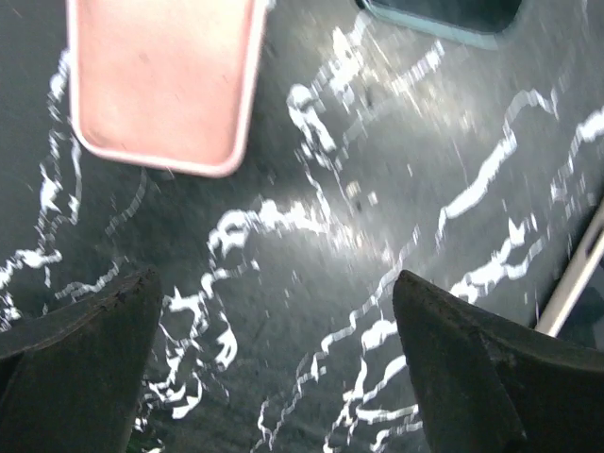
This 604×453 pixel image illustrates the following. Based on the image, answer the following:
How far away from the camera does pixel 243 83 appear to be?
0.578ft

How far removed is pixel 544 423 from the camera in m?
0.065

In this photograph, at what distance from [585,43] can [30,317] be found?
0.313 m

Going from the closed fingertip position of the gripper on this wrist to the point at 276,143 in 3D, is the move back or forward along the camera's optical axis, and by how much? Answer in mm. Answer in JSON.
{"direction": "forward", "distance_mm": 46}

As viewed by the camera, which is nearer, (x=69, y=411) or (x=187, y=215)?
(x=69, y=411)

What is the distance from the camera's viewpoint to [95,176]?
0.637 feet

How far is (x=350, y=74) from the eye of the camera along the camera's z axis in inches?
7.28

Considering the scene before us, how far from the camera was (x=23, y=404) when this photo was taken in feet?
0.220

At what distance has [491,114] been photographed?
7.75 inches

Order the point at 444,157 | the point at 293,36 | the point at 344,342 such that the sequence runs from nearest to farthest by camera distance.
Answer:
the point at 293,36, the point at 444,157, the point at 344,342

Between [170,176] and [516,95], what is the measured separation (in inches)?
6.63

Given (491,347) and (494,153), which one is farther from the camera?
(494,153)

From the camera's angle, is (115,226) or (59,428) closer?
(59,428)

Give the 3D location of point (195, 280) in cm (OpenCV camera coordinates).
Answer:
(-5.8, 3.0, 22.0)

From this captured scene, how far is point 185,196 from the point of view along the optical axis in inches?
7.93

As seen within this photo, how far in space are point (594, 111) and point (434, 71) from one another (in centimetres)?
8.2

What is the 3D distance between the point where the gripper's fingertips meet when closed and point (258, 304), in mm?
85

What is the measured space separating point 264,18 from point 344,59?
3.9 cm

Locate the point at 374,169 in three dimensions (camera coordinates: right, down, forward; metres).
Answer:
(0.035, -0.028, 0.203)

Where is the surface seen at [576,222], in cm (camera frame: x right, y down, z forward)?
(14.6, -0.2, 22.3)

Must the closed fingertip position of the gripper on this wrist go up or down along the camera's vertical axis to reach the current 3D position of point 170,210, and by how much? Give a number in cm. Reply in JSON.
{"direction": "up", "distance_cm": 2.7}

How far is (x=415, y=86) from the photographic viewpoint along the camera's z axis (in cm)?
18.9

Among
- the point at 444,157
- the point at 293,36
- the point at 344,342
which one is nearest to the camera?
the point at 293,36

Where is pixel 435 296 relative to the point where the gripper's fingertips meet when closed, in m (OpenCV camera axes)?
(0.046, 0.000, -0.035)

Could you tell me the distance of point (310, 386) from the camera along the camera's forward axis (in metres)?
0.255

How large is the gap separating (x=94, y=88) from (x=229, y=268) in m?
0.108

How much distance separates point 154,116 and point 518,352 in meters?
0.166
